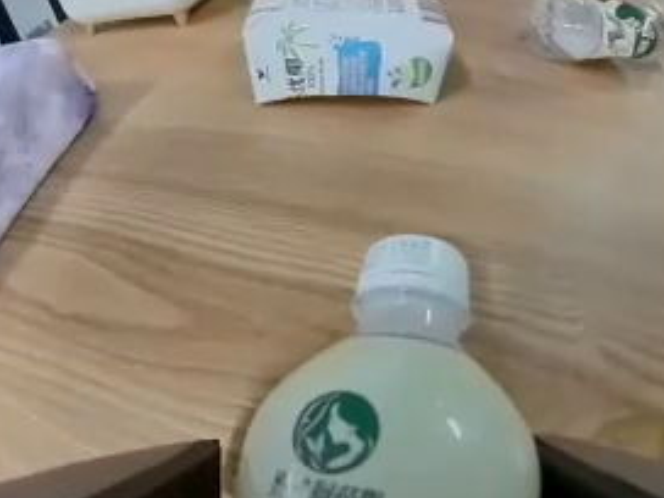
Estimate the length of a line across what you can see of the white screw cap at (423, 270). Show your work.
Actual size ≈ 3.0 cm
Edge pixels: (364, 259), (467, 279)
Size in the image = sqrt((467 - 364)^2 + (279 - 259)^2) = 105 px
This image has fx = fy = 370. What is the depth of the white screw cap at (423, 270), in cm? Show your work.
Depth = focal length * actual size / size in the image = 370 * 3.0 / 105 = 10.6 cm
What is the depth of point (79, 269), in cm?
12.2
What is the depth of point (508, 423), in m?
0.08
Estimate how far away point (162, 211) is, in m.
0.14
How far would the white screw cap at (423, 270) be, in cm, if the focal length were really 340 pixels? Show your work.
Depth = focal length * actual size / size in the image = 340 * 3.0 / 105 = 9.7 cm
